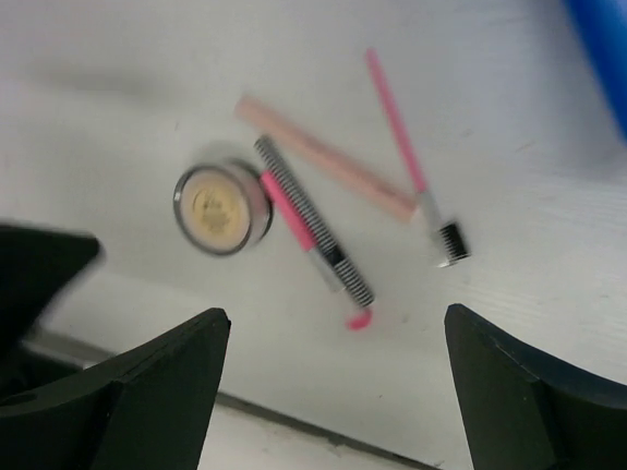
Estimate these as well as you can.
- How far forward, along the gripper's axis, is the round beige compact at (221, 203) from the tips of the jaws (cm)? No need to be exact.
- About 12 cm along the axis.
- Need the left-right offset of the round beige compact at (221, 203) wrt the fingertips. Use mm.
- Estimate: 77 mm to the left.
